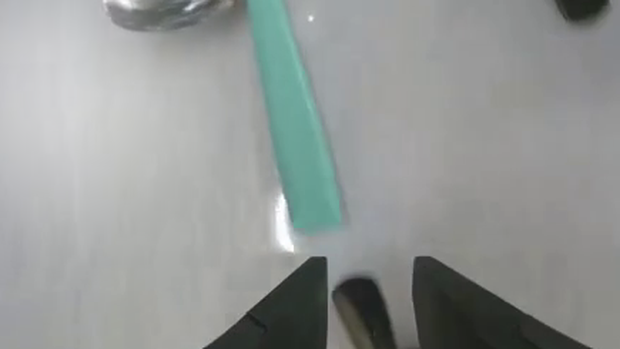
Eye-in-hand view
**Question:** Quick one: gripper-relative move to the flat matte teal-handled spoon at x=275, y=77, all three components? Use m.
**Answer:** left by 0.034 m / up by 0.039 m / forward by 0.085 m

